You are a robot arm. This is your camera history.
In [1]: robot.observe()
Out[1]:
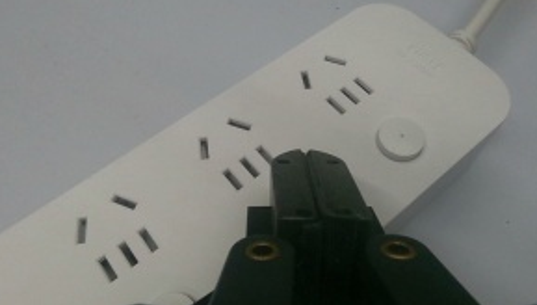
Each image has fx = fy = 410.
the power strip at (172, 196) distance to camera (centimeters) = 12
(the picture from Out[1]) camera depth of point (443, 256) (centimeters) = 14
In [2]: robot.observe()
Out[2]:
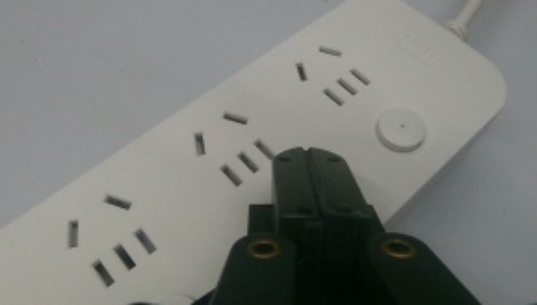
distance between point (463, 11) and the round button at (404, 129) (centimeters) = 8
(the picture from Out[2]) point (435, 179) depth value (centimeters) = 13
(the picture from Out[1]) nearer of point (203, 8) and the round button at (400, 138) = round button at (400, 138)
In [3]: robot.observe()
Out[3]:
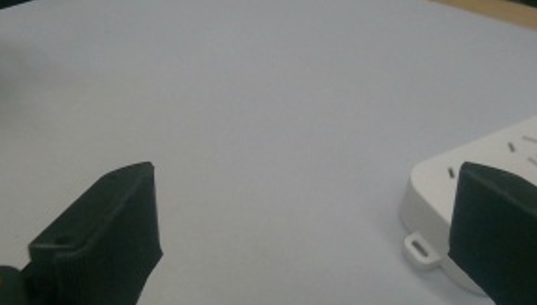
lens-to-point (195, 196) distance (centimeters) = 25
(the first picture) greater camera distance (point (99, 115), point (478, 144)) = point (99, 115)
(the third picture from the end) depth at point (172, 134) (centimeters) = 13
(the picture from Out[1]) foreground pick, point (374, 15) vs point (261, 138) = point (261, 138)
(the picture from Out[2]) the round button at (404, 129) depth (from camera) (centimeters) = 12
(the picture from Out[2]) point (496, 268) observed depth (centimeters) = 14
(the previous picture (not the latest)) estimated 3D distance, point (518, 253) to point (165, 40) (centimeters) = 16
